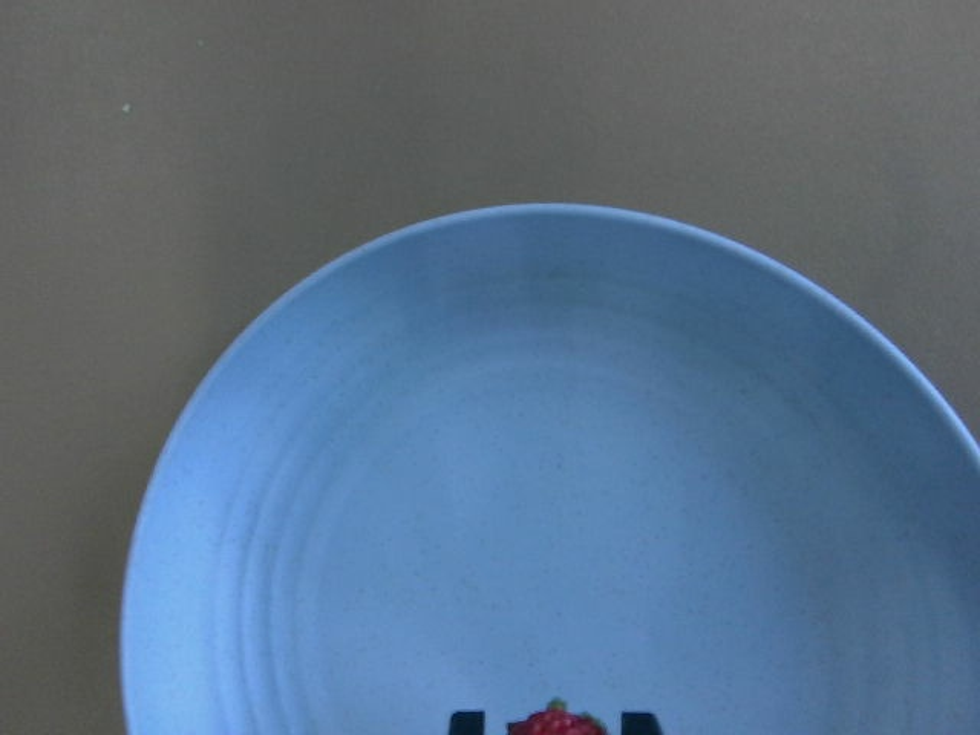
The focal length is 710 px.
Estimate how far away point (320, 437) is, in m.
0.210
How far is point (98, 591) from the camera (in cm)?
23.4
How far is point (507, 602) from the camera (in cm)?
19.8
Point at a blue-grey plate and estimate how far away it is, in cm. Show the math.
Location: (536, 452)
Endpoints: (551, 205), (551, 694)
Span in the image = 694 - 205 = 489 px
Physical span ≈ 13.0 cm
Distance = focal length · physical span / span in the image = 710 · 13.0 / 489 = 18.9 cm
